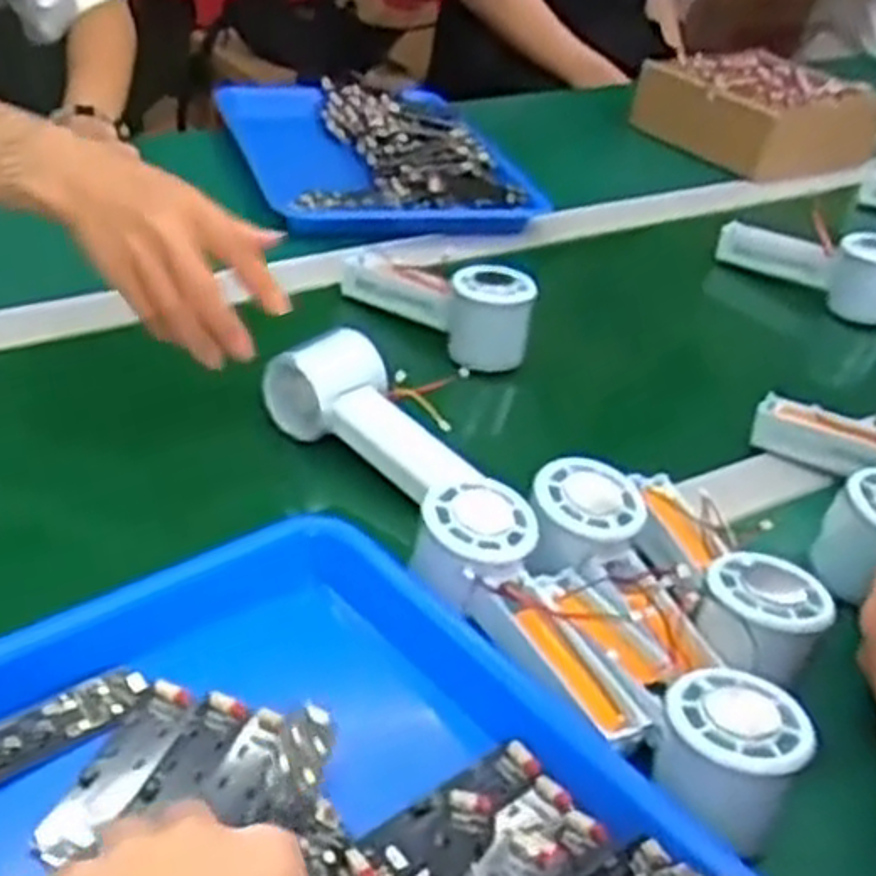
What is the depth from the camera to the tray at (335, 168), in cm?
107.5
